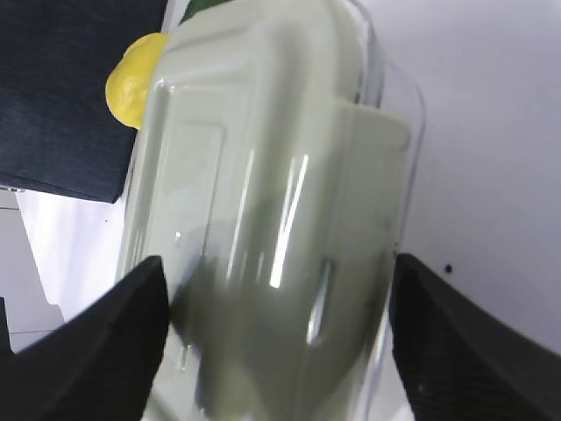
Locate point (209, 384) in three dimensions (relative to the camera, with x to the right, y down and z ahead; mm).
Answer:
(-18, 47, 107)

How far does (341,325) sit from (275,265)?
2.3 centimetres

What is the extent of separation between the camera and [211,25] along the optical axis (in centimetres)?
12.3

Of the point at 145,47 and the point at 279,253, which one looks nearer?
the point at 279,253

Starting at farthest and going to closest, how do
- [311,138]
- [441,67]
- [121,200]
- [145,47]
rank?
[121,200]
[145,47]
[441,67]
[311,138]

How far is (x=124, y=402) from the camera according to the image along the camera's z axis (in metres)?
0.090

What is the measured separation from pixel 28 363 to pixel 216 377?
4.6 centimetres

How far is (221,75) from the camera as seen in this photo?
0.357 feet

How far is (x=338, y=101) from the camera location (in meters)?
0.087

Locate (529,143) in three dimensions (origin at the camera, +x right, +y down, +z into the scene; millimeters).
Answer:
(63, -13, 110)

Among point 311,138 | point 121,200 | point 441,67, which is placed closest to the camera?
point 311,138

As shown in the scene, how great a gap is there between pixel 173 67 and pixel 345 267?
0.257 ft

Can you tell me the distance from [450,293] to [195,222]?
0.065 metres

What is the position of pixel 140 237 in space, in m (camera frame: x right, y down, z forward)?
(-0.046, 0.014, 0.139)

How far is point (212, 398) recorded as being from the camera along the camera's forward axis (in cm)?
10.6

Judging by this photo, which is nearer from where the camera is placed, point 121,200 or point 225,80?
point 225,80

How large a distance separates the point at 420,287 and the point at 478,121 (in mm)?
54

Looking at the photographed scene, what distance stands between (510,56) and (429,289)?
68 mm

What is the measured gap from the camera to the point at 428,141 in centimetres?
13.6

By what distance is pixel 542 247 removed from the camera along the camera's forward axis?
10.6cm

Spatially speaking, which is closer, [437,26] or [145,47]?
[437,26]

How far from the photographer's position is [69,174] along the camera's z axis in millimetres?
330

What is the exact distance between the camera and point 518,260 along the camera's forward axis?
109 millimetres
